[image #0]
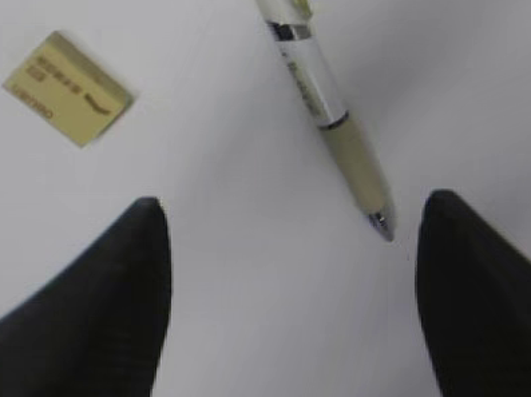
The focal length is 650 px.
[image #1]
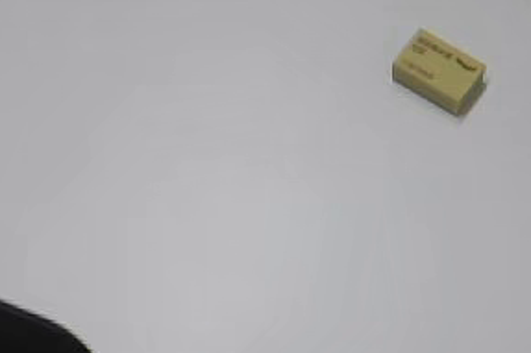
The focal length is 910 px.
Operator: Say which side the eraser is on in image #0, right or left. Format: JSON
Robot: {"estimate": "left"}
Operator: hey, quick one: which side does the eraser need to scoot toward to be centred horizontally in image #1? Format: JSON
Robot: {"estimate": "left"}
